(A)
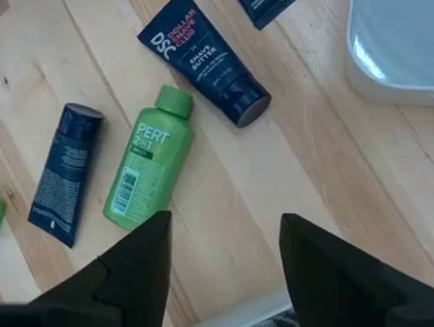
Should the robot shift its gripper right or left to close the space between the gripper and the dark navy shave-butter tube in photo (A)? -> left
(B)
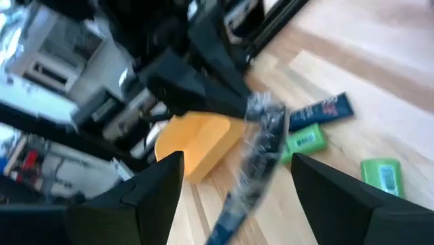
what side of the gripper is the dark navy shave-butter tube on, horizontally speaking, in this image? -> right
